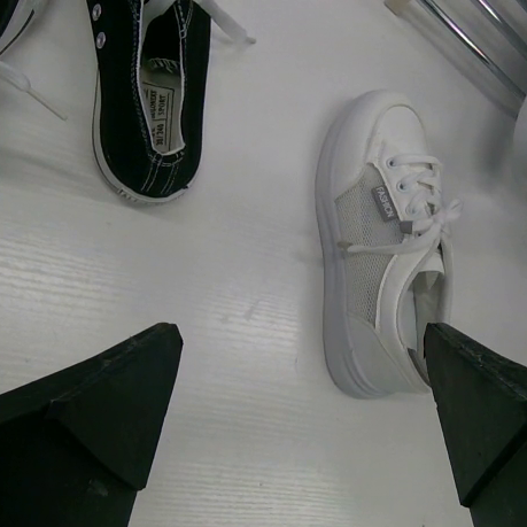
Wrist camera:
With zero at the image's left edge, would a horizontal ruler reading at the white sneaker seen at [382, 217] exceed one at the black sneaker seen at [150, 43]? -> Yes
Is it accurate to tell a viewer of this photo that the black sneaker seen at [150, 43] sits on the left side of the white sneaker seen at [382, 217]? -> Yes
